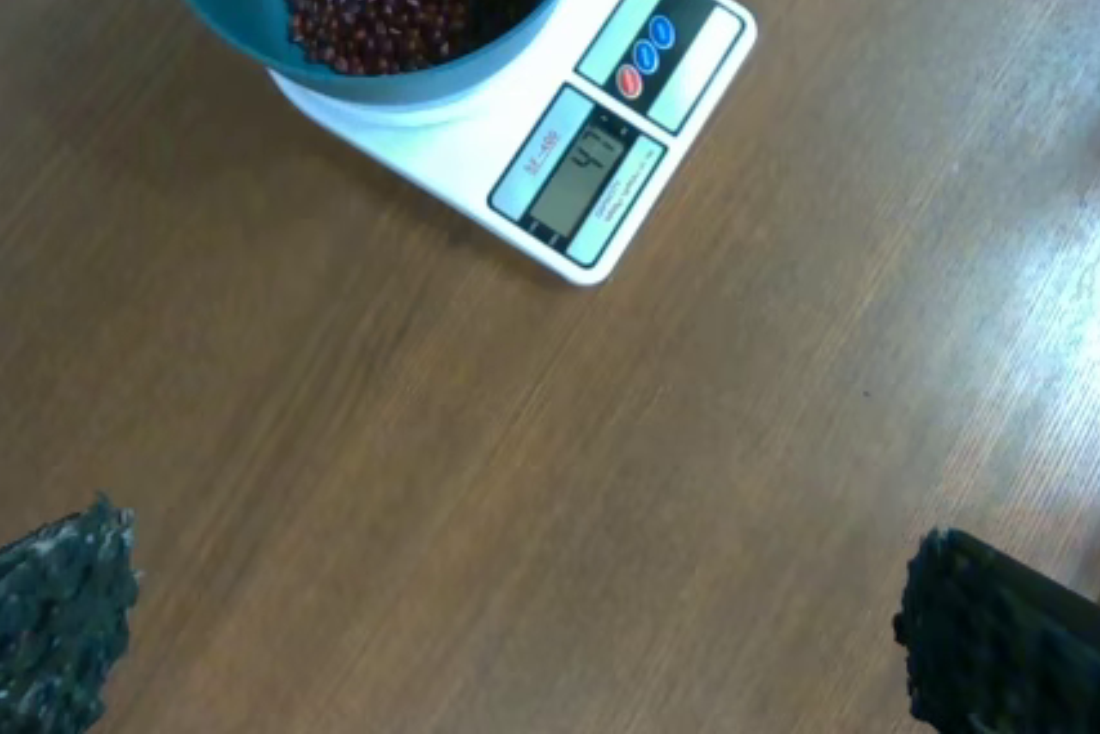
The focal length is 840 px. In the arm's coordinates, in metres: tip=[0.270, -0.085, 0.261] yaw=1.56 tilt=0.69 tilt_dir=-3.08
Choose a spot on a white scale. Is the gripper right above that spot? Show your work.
White scale: at (550, 153)
Where the gripper would land: (562, 496)
Gap right in the image: about -0.007 m
Gap up in the image: about 0.149 m
Image right, in the arm's axes = (cos(yaw), sin(yaw)) = (cos(1.56), sin(1.56)) = (0.011, 1.000)
Image up, in the arm's axes = (-sin(yaw), cos(yaw)) = (-1.000, 0.011)
Move = gap right * image right + gap up * image up = -0.007 * (0.011, 1.000) + 0.149 * (-1.000, 0.011) = (-0.149, -0.005) m
Target = tip + move = (0.270, -0.085) + (-0.149, -0.005) = (0.121, -0.090) m
Distance to move = sqrt((-0.149)^2 + (-0.005)^2) = 0.149 m
Lined up (within 0.02 m)? 0.149 >= 0.02, so no
